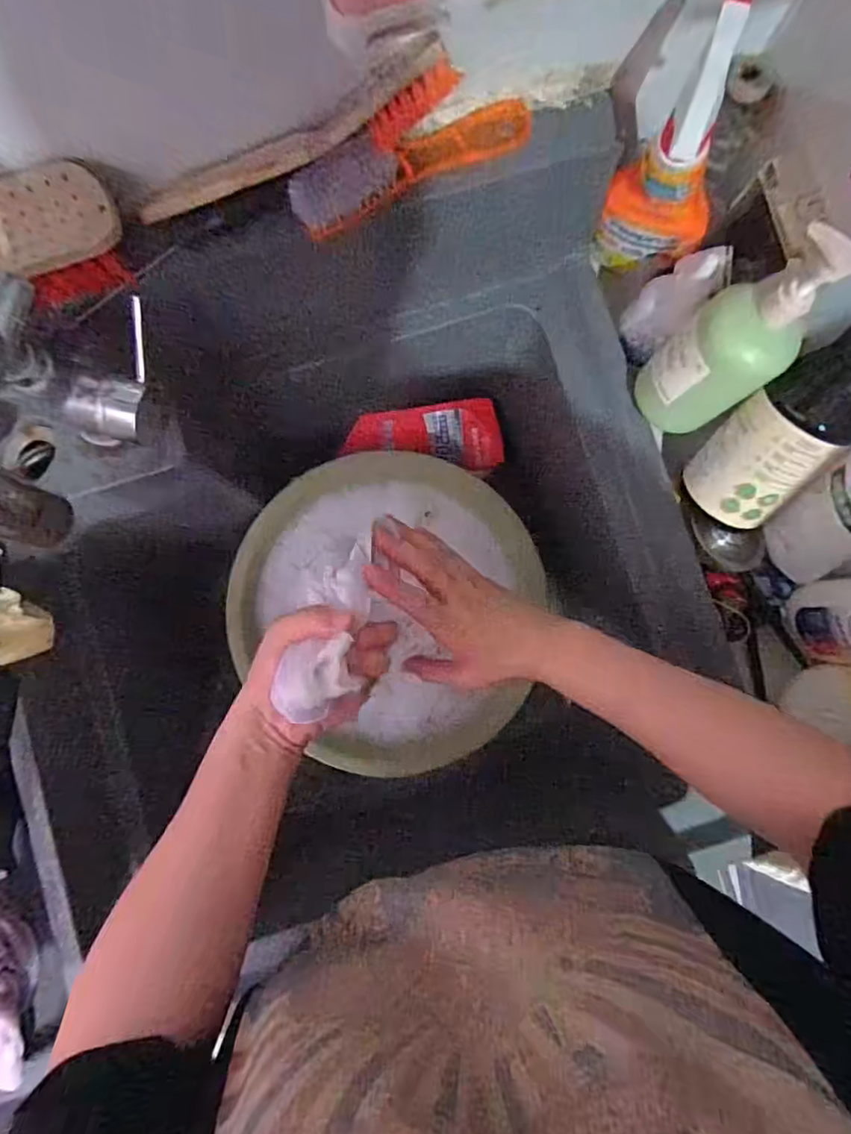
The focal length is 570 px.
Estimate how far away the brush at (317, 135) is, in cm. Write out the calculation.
Edges: (147, 225), (442, 51)
Actual size parallel to the image plane: about 23.6 cm
Size in pixels = sqrt((442 - 147)^2 + (225 - 51)^2) = 342 px
Distance from the camera = focal length * actual size / size in pixels = 570 * 23.6 / 342 = 39.3 cm
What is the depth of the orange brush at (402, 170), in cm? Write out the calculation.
Edges: (292, 213), (525, 103)
Actual size parallel to the image plane: about 18.9 cm
Size in pixels = sqrt((525 - 292)^2 + (213 - 103)^2) = 258 px
Distance from the camera = focal length * actual size / size in pixels = 570 * 18.9 / 258 = 41.8 cm
